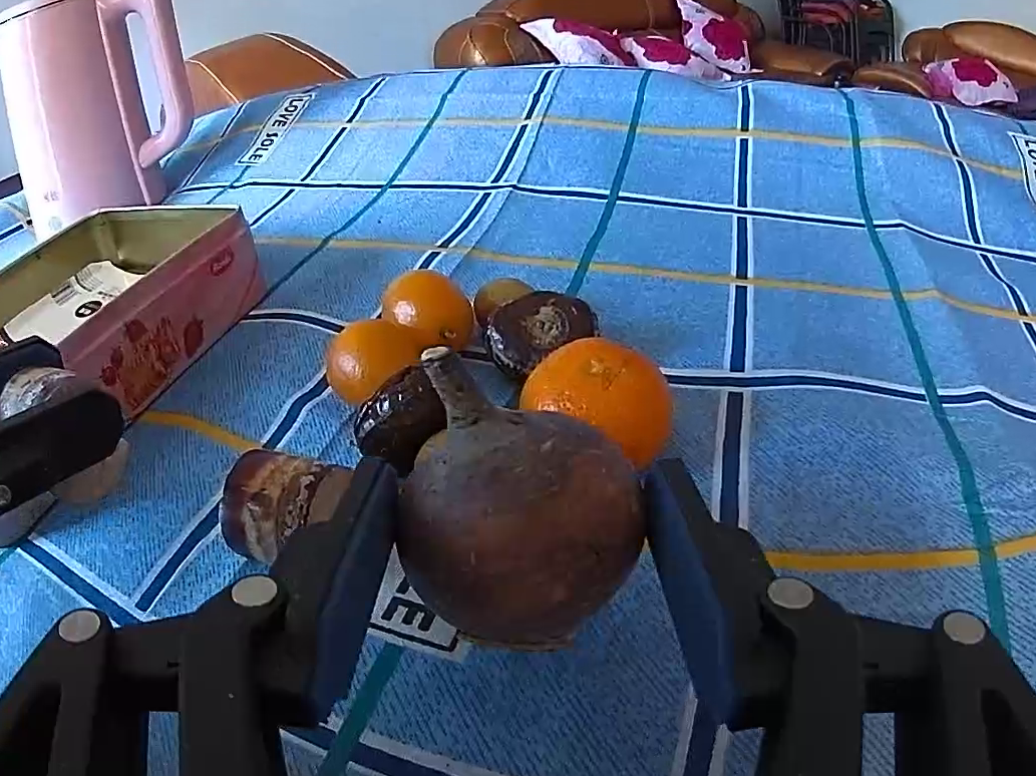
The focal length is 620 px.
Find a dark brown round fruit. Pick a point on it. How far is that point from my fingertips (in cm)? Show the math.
Where the fingertips would meet: pixel (522, 482), depth ≈ 12.9 cm
Dark brown round fruit: pixel (535, 325), depth ≈ 22.3 cm
Ahead = object depth - fingertip depth = 22.3 - 12.9 = 9.4 cm
Right of the fingertips ≈ 0.5 cm
Down from the fingertips ≈ -3.2 cm
Distance = sqrt(ahead^2 + right^2 + down^2) = sqrt(9.4^2 + 0.5^2 + (-3.2)^2) = 9.9 cm
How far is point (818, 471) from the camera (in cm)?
17.1
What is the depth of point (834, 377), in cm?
20.7
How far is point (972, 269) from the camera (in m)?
0.268
